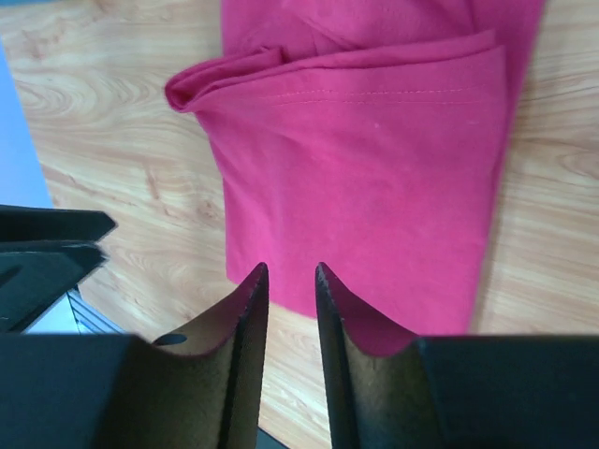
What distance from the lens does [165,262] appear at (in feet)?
1.437

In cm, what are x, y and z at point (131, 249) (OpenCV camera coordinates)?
(-21.9, 3.5, 48.2)

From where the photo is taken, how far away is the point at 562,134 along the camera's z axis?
0.545 ft

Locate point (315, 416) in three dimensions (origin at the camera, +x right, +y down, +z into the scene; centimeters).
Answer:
(2.0, 19.4, 35.9)

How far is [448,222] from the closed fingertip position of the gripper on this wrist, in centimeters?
10.5

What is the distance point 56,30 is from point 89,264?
37.8 centimetres

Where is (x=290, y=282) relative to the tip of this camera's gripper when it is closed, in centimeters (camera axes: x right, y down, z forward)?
(-0.3, 2.6, 13.2)

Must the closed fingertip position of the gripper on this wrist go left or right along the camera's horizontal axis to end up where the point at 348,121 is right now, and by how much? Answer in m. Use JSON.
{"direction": "right", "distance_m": 0.031}

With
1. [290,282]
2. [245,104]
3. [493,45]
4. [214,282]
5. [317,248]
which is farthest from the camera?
[214,282]

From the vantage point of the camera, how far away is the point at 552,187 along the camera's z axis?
175 millimetres

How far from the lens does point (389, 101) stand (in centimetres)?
18.9

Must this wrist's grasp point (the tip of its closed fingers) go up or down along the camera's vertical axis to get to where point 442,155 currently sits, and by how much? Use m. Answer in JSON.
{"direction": "up", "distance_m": 0.055}

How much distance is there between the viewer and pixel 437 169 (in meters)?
0.194

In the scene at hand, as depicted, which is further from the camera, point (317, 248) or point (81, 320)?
point (81, 320)

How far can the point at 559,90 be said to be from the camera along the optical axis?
0.161 m

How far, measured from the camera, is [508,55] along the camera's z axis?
16.2cm

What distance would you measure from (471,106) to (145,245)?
0.401 meters

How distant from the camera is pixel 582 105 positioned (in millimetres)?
158

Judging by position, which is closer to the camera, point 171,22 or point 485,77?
point 485,77

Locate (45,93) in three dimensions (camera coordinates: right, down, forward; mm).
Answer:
(-337, -175, 482)

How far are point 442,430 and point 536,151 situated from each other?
183mm

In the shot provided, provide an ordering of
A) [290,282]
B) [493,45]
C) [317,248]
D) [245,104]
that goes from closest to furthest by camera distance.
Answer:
[493,45] → [245,104] → [317,248] → [290,282]

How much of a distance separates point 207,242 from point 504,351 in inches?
13.98

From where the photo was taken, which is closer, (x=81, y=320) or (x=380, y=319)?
(x=380, y=319)

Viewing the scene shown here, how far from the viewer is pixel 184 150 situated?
0.341m

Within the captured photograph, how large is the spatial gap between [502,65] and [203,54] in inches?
8.56

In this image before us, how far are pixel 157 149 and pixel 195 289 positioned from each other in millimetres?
161
